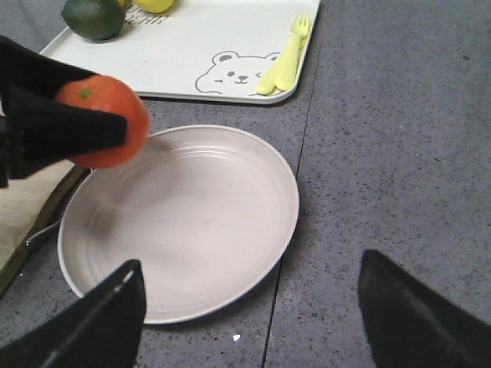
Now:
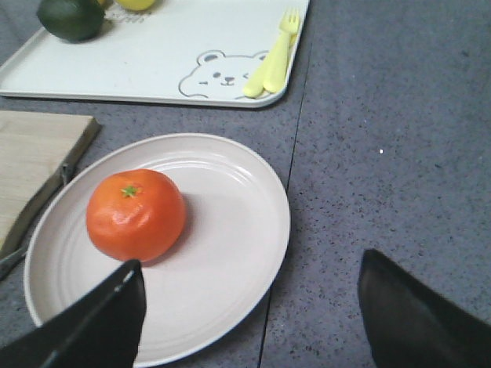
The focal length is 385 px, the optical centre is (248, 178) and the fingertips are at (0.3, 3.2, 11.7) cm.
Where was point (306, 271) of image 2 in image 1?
[312, 249]
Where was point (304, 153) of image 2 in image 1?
[313, 146]
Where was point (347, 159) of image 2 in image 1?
[353, 152]
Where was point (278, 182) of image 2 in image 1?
[288, 171]
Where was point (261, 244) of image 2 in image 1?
[272, 225]
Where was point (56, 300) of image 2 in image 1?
[86, 270]
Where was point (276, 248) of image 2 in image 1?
[285, 231]
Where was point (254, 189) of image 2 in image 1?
[266, 177]
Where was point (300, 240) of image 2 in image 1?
[307, 222]
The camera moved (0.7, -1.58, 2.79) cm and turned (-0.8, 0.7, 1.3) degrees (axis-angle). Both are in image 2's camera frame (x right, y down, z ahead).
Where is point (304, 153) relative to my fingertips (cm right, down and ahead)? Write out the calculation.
In image 1: (313, 146)
Lens distortion: small
Corrected for the turn = (313, 146) rotated by (0.8, -0.7, -1.3) degrees = (307, 139)
Disparity in y = 139 - 153 = -14 px
Pixels from centre = 139 - 178 = -39 px
Depth = (focal length * move down - pixels from centre * move ahead) / disparity = (385 * (-1.58) - (-39) * 2.79) / (-14) = (-608.3 - (-108.81)) / (-14) = -499.49 / (-14) = 35.7 cm
Right of the camera = (x - centre x) * depth / focal length = (304 - 248) * 35.7 / 385 = 5.2 cm
Down from the camera = (y - centre y) * depth / focal length = (153 - 178) * 35.7 / 385 = -2.3 cm
Offset = (right, down, depth) - fingertips = (5.2, -2.3, 35.7) - (0.3, 3.2, 11.7) = (4.9, -5.5, 24.0) cm
Between the fingers? no
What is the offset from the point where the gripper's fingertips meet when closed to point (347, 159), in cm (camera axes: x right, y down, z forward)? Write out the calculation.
In image 1: (353, 152)
Lens distortion: small
Corrected for the turn = (353, 152) rotated by (0.8, -0.7, -1.3) degrees = (347, 144)
Disparity in y = 144 - 159 = -15 px
Pixels from centre = 144 - 178 = -34 px
Depth = (focal length * move down - pixels from centre * move ahead) / disparity = (385 * (-1.58) - (-34) * 2.79) / (-15) = (-608.3 - (-94.86)) / (-15) = -513.44 / (-15) = 34.2 cm
Right of the camera = (x - centre x) * depth / focal length = (347 - 248) * 34.2 / 385 = 8.8 cm
Down from the camera = (y - centre y) * depth / focal length = (159 - 178) * 34.2 / 385 = -1.7 cm
Offset = (right, down, depth) - fingertips = (8.8, -1.7, 34.2) - (0.3, 3.2, 11.7) = (8.5, -4.9, 22.5) cm
Between the fingers? no
